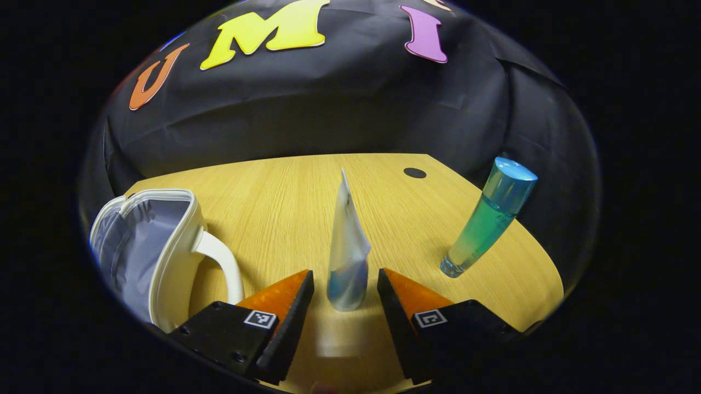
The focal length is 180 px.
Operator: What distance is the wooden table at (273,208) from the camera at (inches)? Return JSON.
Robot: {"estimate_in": 9.5}
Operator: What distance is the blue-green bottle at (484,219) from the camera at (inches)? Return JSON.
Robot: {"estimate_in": 4.0}
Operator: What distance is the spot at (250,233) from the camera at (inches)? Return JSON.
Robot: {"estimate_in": 7.6}
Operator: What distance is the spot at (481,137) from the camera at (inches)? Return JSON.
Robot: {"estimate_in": 17.4}
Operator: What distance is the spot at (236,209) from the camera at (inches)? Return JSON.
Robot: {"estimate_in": 9.2}
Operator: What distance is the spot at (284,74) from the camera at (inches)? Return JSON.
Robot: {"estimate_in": 11.1}
